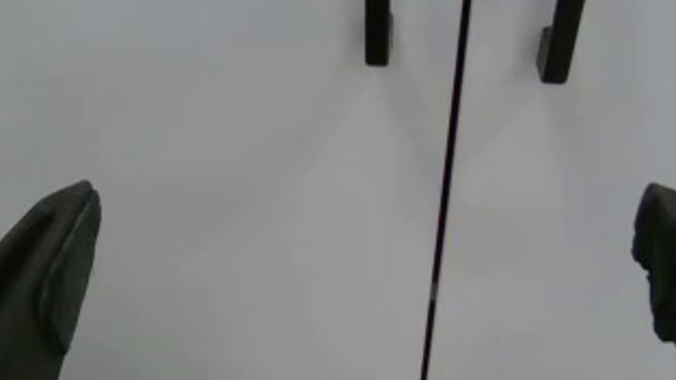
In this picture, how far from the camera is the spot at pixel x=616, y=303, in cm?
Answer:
40.5
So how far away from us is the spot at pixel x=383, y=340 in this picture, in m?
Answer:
0.449
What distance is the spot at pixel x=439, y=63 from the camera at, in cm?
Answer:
33.8
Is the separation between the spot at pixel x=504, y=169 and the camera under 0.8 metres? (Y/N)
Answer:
Y
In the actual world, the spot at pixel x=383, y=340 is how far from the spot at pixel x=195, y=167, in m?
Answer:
0.161
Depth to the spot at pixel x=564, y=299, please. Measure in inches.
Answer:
16.1
